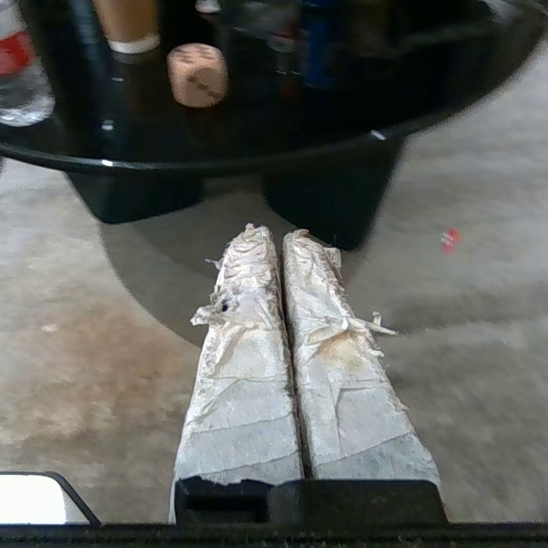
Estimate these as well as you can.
Q: open gripper how much for the die (mm)? No need to be exact. Just the number.
A: 63
